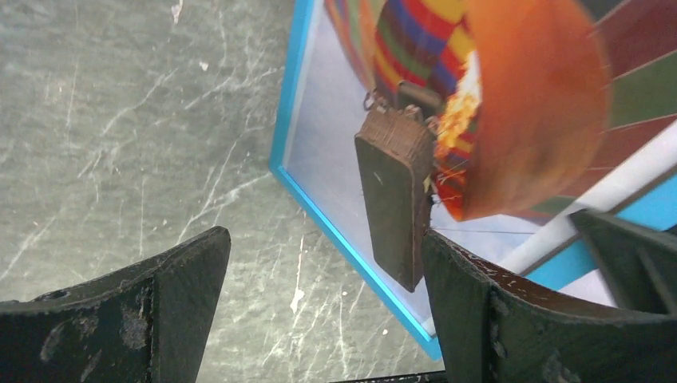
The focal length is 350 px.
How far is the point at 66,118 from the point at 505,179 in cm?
46.4

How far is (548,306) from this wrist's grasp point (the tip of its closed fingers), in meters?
0.09

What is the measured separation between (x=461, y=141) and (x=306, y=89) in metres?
0.17

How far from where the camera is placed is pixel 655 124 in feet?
0.57

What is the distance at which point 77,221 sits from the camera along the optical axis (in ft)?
1.27

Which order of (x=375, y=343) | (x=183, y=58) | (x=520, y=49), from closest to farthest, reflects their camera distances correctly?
(x=520, y=49), (x=183, y=58), (x=375, y=343)

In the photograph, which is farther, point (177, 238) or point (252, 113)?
point (252, 113)

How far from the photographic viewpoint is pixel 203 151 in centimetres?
46.7

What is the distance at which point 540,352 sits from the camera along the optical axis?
6.2cm

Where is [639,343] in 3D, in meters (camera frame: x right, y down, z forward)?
(0.040, 0.020, 0.045)

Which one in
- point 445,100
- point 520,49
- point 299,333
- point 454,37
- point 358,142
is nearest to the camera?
point 520,49

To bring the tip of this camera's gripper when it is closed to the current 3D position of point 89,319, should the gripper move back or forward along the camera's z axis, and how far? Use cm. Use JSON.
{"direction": "back", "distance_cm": 8.4}

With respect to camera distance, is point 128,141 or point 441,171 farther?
point 128,141

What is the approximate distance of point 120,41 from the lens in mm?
430

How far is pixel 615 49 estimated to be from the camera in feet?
0.56

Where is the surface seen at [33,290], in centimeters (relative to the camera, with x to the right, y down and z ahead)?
(-32.5, 10.3, 36.4)

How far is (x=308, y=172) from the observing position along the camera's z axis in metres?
0.42

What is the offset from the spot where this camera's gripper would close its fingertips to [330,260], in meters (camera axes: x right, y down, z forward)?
(-0.006, 0.088, 0.396)

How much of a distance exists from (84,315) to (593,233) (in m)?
0.25

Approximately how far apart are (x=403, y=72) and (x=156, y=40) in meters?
0.37

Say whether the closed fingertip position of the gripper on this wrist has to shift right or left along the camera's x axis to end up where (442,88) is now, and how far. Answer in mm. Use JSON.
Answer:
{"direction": "right", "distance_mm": 79}

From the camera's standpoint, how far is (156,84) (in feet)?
1.47

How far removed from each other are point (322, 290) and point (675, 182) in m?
0.44

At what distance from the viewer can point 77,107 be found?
400 mm

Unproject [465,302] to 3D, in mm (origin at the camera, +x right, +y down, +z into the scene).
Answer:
(36, 30, 96)

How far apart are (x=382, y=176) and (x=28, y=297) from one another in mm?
392
